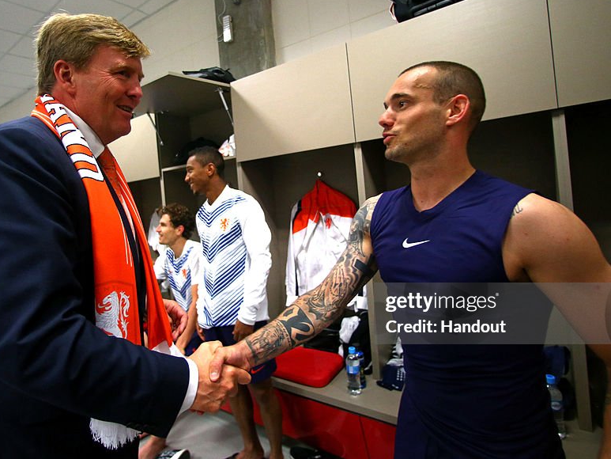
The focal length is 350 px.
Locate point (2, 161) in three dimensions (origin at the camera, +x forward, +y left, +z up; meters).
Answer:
(0.61, 0.54, 0.12)

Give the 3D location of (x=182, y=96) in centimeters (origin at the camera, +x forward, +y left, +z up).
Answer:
(259, 92, 99)

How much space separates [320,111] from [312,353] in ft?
5.04

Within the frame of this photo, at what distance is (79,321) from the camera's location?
2.00 feet

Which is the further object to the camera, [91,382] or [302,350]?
[302,350]

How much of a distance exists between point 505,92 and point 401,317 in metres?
1.14

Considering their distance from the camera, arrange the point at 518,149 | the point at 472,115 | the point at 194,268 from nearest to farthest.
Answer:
the point at 472,115, the point at 518,149, the point at 194,268

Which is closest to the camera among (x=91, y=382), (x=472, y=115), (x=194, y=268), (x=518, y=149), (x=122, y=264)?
(x=91, y=382)

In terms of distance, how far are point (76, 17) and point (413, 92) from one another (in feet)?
3.05

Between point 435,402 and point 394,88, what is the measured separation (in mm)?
941

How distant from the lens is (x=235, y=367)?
1.01 m

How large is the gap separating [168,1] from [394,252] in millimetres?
3487

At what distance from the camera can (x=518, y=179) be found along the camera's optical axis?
1.94 metres

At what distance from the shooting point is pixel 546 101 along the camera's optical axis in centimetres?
148

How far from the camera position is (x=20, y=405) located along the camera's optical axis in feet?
2.23

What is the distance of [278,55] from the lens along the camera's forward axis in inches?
109

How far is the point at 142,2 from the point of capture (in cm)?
323

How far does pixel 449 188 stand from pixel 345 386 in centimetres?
141

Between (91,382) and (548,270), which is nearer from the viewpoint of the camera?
(91,382)

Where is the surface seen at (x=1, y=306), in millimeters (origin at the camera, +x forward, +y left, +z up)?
(558, 491, -124)

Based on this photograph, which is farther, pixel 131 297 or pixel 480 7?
pixel 480 7

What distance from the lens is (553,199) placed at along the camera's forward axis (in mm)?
1873

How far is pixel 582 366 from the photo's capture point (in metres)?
1.50
